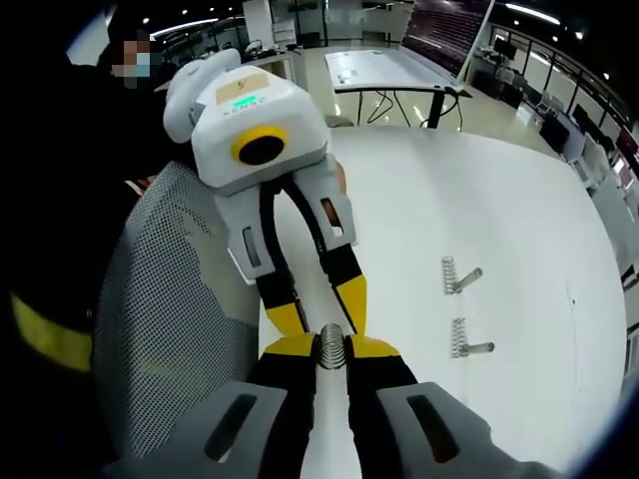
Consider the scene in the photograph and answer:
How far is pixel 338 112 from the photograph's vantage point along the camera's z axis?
6.376ft

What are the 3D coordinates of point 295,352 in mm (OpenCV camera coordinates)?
(-15, 49, 86)

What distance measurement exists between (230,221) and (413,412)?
5.61 inches

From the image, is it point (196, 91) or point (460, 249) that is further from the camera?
point (460, 249)

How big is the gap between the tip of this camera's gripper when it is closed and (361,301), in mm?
33

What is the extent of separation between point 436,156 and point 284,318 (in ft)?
1.398

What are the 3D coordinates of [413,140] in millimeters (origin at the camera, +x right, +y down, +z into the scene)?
(194, -233, 406)

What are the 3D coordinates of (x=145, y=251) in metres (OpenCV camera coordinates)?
(-0.178, 0.008, 0.150)

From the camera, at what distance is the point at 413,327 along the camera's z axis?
0.746 feet

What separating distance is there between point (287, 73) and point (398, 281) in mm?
2166

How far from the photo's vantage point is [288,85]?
7.3 centimetres

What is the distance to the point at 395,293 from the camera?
0.251 m

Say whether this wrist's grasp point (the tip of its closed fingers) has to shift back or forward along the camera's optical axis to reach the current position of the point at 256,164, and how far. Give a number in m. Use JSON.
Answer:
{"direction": "back", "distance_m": 0.028}

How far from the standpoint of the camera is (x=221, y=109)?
0.224 feet

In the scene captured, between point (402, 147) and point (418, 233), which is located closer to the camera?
point (418, 233)

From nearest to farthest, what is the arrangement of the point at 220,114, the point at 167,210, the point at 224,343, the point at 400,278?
the point at 220,114 → the point at 167,210 → the point at 224,343 → the point at 400,278

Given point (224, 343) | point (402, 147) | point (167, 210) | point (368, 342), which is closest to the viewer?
point (368, 342)

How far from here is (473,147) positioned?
1.298 ft

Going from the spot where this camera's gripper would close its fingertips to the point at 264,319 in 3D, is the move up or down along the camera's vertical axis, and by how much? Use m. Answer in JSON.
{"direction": "down", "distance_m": 0.035}

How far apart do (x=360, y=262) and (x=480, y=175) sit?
1.107 ft

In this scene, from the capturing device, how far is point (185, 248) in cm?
19.3

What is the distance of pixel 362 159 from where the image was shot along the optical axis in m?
0.378

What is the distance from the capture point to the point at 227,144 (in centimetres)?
7.8

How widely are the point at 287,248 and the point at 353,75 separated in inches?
13.93

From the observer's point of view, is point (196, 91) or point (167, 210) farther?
point (167, 210)

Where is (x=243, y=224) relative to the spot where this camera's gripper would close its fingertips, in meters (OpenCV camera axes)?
(-0.060, -0.075, 0.007)

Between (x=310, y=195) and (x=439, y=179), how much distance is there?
1.036ft
